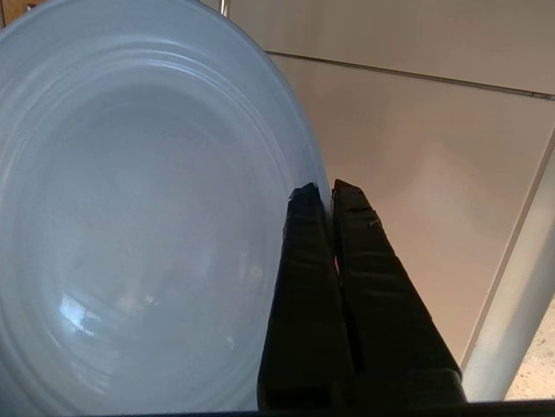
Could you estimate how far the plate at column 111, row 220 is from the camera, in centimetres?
17.8 cm
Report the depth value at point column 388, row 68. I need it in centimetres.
28.7 cm
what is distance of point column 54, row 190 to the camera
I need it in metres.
0.182 m
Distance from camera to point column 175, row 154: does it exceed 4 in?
yes
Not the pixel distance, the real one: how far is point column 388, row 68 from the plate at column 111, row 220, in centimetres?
22.6 cm
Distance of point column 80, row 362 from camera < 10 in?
yes
